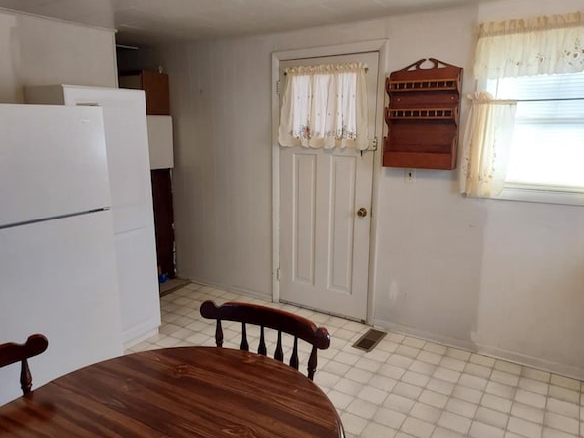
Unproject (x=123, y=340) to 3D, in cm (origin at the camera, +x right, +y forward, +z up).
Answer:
(-115, 300, -83)

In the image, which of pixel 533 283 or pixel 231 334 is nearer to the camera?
pixel 533 283

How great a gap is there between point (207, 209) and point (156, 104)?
40.9 inches

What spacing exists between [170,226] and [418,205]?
8.08 ft

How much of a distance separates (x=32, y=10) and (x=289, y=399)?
2.75 meters

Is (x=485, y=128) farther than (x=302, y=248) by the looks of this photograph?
No

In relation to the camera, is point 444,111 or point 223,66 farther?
point 223,66

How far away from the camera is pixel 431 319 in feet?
10.3

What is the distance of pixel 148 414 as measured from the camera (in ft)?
3.91

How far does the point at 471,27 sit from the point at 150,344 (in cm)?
296

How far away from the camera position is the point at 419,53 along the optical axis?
285 cm

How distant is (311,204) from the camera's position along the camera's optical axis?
352cm

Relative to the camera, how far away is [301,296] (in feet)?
12.3

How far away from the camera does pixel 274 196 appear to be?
3.66m

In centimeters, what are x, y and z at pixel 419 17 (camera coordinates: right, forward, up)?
(81, 281, 129)

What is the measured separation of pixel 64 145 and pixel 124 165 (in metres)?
0.69

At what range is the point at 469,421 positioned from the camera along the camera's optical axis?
91.3 inches

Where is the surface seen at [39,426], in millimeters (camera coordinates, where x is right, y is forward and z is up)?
(-655, 1145, -537)

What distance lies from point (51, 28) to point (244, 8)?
4.35 feet

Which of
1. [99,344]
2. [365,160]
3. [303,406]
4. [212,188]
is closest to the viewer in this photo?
[303,406]

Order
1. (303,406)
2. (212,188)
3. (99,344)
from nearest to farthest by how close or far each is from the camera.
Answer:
(303,406), (99,344), (212,188)

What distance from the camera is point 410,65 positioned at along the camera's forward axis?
2.89 m

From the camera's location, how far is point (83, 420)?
3.84ft
